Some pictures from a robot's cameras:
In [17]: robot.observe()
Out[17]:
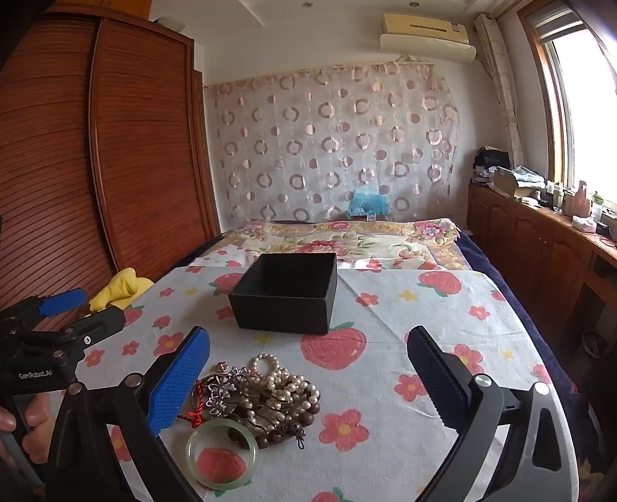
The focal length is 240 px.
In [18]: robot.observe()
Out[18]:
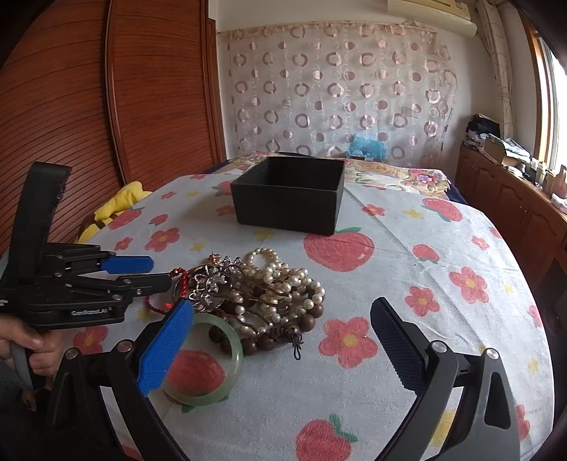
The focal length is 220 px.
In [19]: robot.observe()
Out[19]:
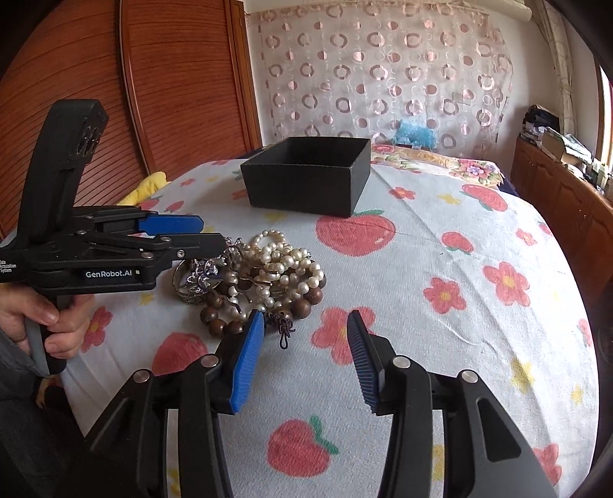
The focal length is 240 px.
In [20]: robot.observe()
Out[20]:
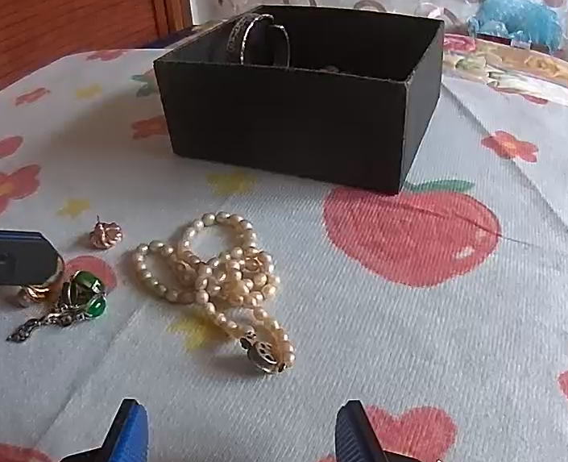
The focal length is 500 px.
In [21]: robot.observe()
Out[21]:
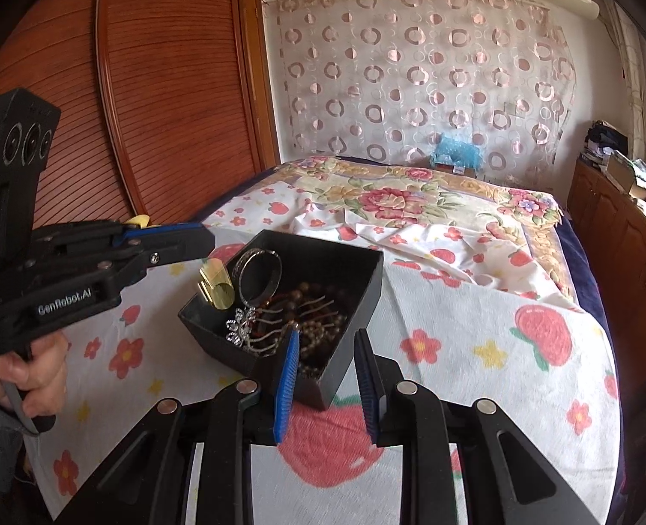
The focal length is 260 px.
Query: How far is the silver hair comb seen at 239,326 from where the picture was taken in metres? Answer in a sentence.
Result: That's 0.221 meters.
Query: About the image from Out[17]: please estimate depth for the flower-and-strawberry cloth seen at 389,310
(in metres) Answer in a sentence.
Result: That's 0.321 meters.
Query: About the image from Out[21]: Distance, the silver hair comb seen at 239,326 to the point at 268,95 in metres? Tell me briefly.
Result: About 2.295 meters apart.
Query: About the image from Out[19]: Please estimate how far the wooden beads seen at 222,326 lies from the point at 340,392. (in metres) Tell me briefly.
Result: About 0.087 meters, straight-line.
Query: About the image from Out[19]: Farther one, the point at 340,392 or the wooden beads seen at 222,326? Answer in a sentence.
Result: The wooden beads seen at 222,326 are farther.
